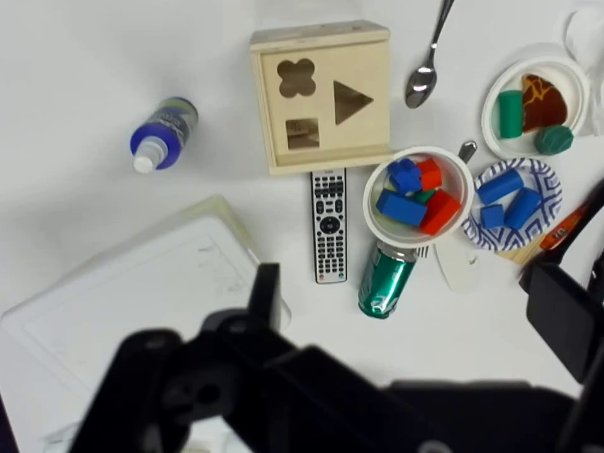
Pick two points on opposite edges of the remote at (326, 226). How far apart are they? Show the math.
Actual size ≈ 4.8 cm
Opposite edges: (313, 226), (345, 226)
Apparent size = 345 − 313 = 32 px
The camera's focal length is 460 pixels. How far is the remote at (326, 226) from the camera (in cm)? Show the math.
Depth = focal length × actual size ÷ apparent size = 460 × 4.8 ÷ 32 = 69.0 cm
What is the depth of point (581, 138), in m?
0.671
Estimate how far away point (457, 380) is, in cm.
88.0
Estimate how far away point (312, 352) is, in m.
0.097
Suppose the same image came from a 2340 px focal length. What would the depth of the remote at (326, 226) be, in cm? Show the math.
Depth = focal length × actual size ÷ apparent size = 2340 × 4.8 ÷ 32 = 351.0 cm
